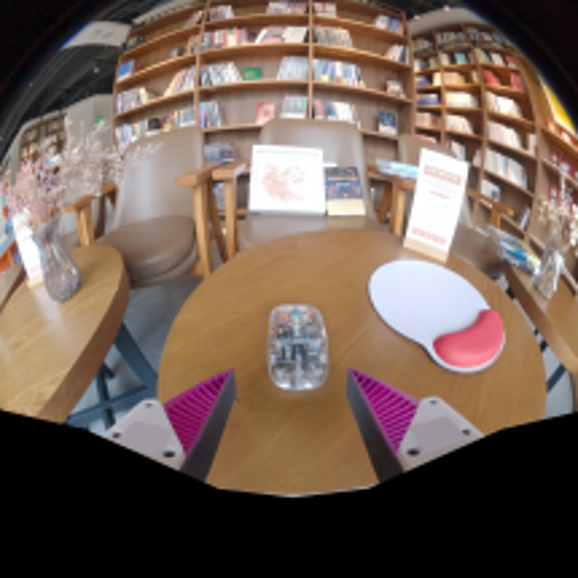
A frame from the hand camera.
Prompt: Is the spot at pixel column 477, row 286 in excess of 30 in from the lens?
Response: No

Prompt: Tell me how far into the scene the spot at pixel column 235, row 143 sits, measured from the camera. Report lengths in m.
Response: 1.747 m

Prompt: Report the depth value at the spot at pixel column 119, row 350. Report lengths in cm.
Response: 46.8 cm

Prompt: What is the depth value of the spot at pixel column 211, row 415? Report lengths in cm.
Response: 9.8 cm

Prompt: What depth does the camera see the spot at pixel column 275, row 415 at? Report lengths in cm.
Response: 19.3 cm

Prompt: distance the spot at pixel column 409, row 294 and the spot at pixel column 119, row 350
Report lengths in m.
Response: 0.653 m

